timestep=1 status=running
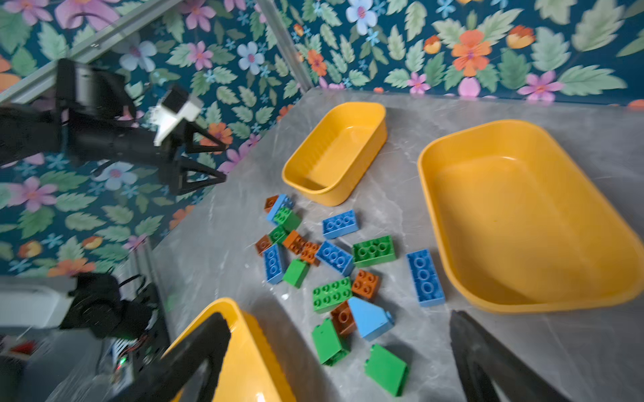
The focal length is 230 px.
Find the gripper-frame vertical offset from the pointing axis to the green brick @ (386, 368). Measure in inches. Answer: About 7.3 inches down.
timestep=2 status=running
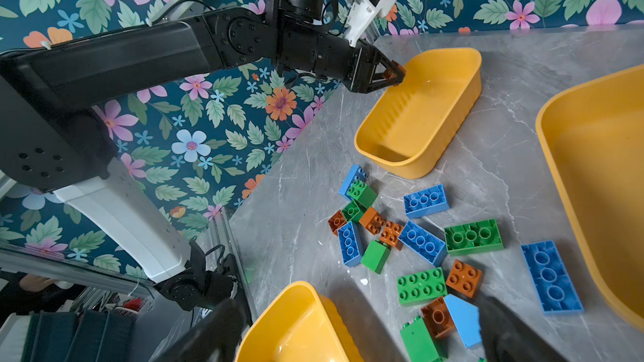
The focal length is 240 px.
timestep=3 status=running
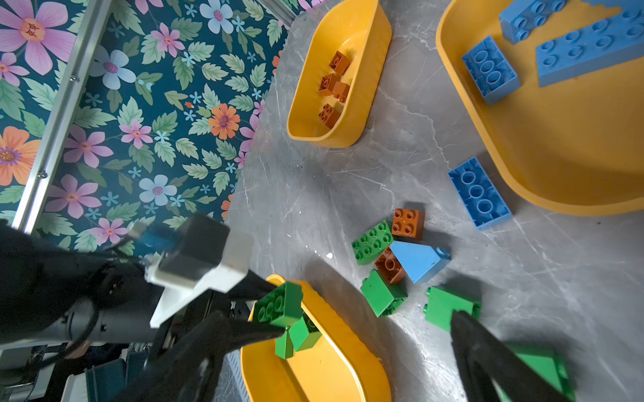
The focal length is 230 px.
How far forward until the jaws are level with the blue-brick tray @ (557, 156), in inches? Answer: 5.2 inches more.
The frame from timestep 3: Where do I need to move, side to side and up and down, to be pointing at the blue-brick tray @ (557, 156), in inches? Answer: The offset is 8.0 inches to the right and 0.9 inches up.
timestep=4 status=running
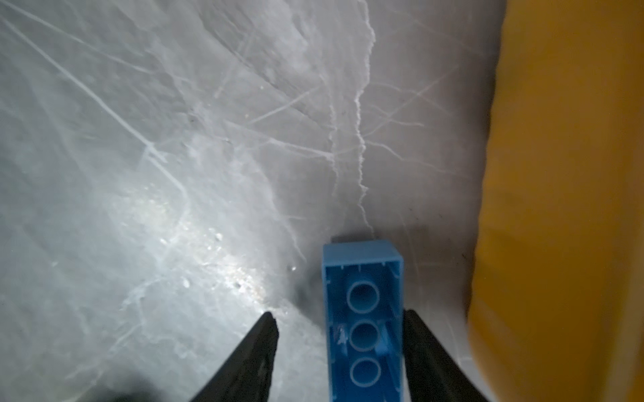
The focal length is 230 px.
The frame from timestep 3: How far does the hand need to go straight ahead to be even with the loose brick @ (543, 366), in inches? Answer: The loose brick @ (543, 366): 1.2 inches.
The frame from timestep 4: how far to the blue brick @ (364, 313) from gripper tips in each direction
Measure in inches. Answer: Head 0.5 inches to the right, 0.2 inches up and 0.0 inches back.
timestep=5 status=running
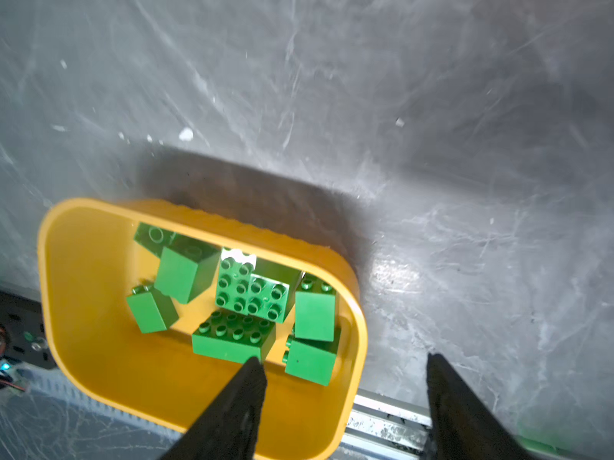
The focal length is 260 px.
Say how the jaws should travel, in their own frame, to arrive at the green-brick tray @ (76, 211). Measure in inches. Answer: Move 7.2 inches to the left, 0.5 inches up and 4.1 inches forward.
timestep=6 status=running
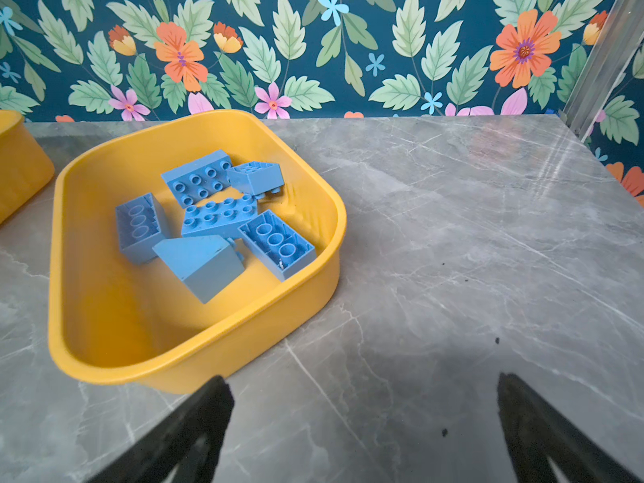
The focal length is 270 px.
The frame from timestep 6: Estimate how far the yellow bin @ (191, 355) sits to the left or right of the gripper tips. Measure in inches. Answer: 3.2 inches to the left, roughly.
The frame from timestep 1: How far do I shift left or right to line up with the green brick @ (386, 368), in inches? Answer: Should be 2.2 inches to the right.
